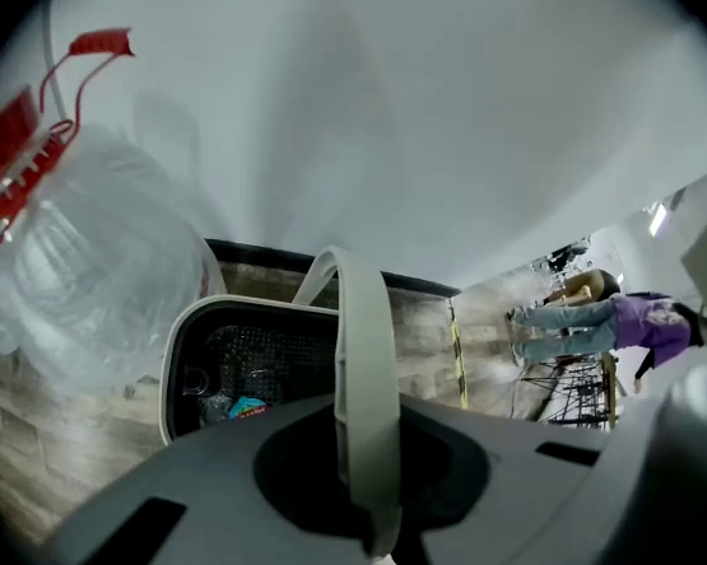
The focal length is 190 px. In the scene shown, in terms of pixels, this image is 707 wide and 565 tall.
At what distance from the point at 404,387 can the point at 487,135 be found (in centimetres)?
75.1

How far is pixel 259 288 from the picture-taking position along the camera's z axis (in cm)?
53.3

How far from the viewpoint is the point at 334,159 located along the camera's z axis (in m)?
0.263

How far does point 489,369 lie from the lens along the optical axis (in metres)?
0.953

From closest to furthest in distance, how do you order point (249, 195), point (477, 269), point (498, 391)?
point (249, 195) < point (477, 269) < point (498, 391)

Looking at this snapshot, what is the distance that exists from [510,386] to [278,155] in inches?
69.65

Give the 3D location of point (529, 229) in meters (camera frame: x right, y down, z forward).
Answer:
(0.473, -0.153, 0.403)

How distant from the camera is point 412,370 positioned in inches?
26.93

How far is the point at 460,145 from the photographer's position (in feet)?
0.759

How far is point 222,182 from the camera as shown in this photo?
0.272 m

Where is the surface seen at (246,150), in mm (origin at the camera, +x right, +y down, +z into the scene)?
(-153, -190, 231)

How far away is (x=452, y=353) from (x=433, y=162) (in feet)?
2.802

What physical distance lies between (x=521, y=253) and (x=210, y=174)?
842 millimetres

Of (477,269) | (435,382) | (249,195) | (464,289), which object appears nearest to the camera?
(249,195)

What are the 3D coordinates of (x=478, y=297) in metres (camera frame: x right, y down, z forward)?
(0.822, 0.088, 1.125)

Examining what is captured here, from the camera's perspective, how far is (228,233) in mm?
395

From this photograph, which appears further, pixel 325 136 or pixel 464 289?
pixel 464 289

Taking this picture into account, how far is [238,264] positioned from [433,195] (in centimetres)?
52.3

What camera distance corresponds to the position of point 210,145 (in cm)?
20.9

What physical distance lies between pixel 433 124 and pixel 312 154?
172 millimetres

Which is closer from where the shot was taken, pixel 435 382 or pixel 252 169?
pixel 252 169

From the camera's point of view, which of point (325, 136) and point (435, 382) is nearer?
point (325, 136)

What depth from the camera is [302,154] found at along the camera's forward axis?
0.821ft
